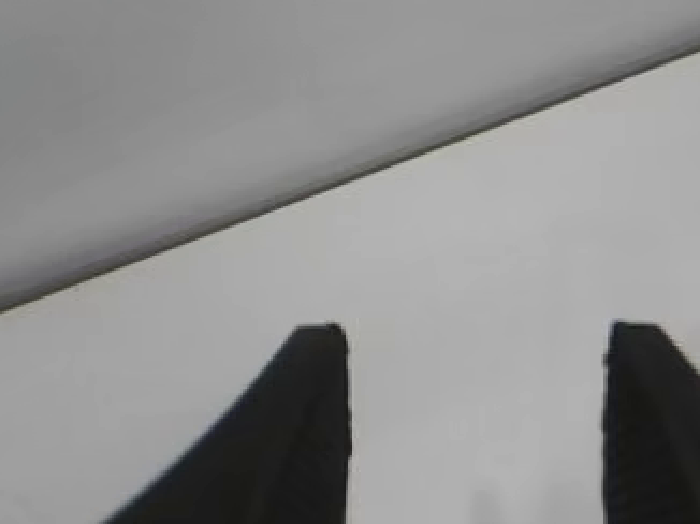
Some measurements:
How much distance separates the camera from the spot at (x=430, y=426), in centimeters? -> around 28.5 cm
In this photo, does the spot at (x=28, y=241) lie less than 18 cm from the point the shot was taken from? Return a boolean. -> false
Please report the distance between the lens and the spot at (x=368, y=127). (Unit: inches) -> around 12.6 in
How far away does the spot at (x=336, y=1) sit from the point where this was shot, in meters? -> around 0.270 m
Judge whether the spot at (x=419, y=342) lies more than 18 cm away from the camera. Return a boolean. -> true
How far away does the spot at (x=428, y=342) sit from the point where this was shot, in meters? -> around 0.294 m
